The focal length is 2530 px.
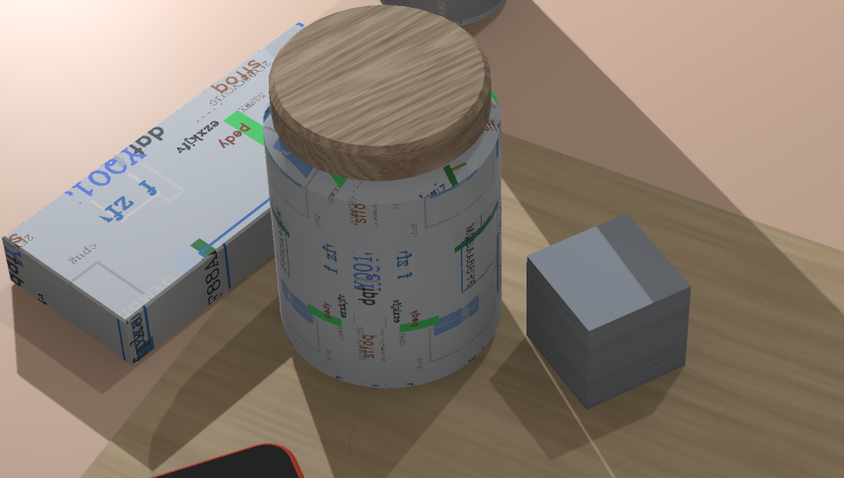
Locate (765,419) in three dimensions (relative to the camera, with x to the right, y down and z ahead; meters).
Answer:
(0.114, 0.060, 0.834)

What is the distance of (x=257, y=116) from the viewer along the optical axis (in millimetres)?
910

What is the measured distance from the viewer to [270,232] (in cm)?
88.4

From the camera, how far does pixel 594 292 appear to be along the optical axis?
32.40 inches

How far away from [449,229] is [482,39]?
0.627 feet

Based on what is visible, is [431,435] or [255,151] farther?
[255,151]

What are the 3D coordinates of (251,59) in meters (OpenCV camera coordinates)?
(-0.063, -0.066, 0.932)

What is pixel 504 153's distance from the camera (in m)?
0.93

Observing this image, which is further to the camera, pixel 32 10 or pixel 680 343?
pixel 32 10

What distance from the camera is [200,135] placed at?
0.90m

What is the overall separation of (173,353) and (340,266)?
0.09 m

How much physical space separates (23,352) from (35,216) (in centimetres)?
4.8

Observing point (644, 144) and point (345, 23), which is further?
point (644, 144)

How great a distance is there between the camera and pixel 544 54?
0.96 metres

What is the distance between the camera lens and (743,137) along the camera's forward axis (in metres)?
0.93

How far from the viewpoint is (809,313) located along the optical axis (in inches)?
34.14

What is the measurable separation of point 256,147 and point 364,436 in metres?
0.12
